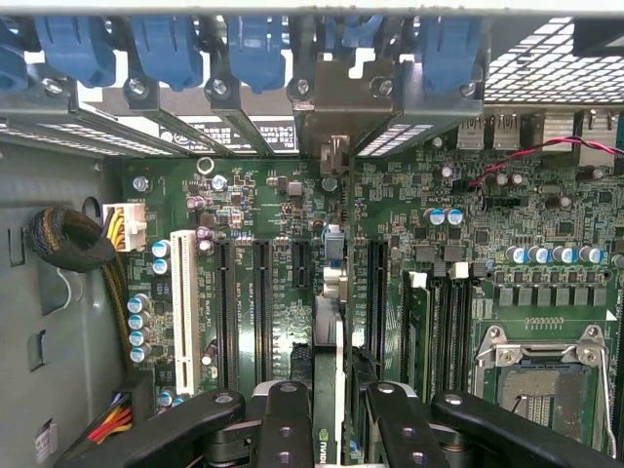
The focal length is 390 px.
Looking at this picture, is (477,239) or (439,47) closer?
(439,47)

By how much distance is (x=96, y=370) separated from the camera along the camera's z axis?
0.190m

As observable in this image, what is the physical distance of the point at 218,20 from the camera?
0.084 meters

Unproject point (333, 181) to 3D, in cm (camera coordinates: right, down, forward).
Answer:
(1.2, -3.0, 20.3)

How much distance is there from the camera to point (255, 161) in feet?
0.664

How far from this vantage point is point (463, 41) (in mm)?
79

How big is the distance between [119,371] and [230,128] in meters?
0.160

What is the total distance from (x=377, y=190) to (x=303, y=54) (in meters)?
0.122

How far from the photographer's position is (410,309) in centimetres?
20.1

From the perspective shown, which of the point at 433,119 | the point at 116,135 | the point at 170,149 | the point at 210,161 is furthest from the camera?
the point at 210,161

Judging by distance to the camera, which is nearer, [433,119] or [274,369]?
[433,119]

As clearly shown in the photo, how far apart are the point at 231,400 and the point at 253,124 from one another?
0.081 metres

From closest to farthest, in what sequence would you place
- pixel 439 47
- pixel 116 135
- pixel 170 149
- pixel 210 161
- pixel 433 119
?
pixel 439 47 < pixel 433 119 < pixel 116 135 < pixel 170 149 < pixel 210 161

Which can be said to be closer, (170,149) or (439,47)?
(439,47)

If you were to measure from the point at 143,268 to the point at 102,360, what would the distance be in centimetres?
5.0

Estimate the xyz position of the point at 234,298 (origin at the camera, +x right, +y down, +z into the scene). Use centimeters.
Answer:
(-4.2, 3.3, 20.9)

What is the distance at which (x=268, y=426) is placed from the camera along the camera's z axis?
0.084 meters

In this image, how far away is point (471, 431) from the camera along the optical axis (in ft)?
0.289

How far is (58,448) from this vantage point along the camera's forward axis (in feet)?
0.533

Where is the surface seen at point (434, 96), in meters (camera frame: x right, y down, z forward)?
(0.030, -0.035, 0.094)

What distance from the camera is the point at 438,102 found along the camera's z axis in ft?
0.310

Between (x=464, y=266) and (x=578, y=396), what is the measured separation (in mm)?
110
